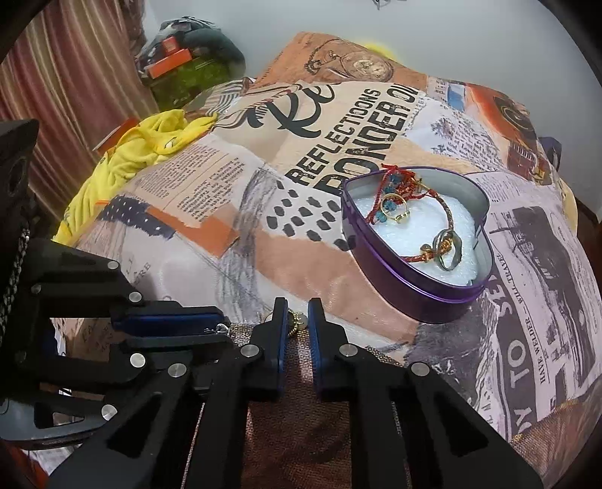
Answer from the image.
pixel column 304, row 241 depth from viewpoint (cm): 15.3
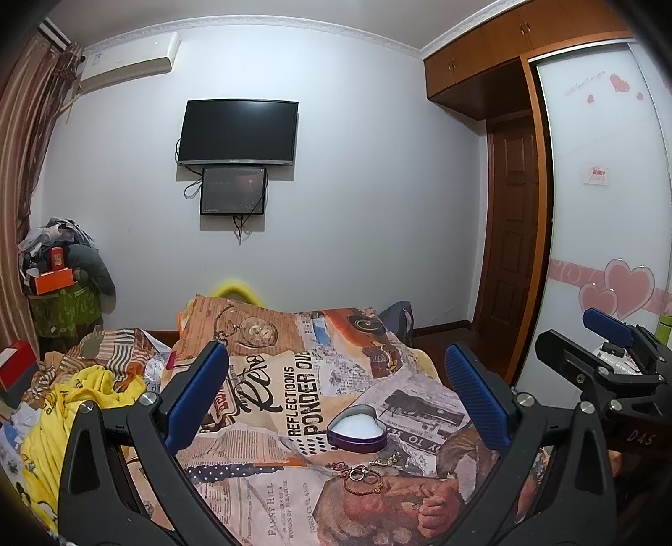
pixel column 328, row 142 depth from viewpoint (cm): 157.7
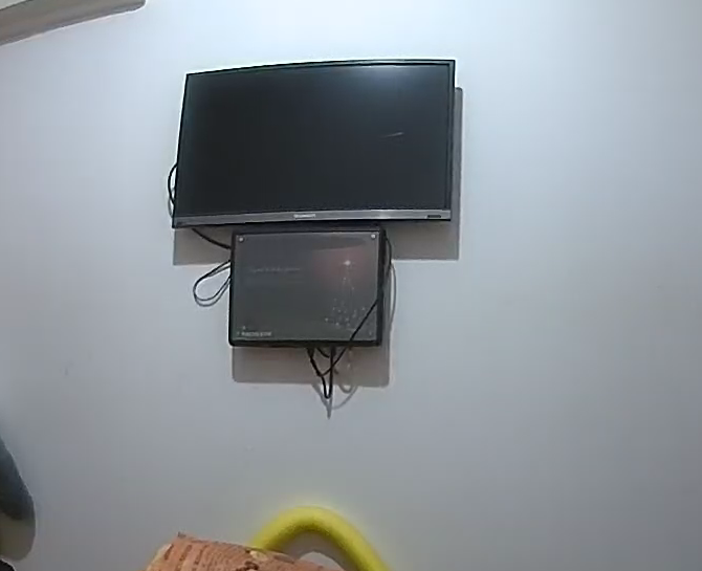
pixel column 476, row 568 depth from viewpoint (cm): 156.5
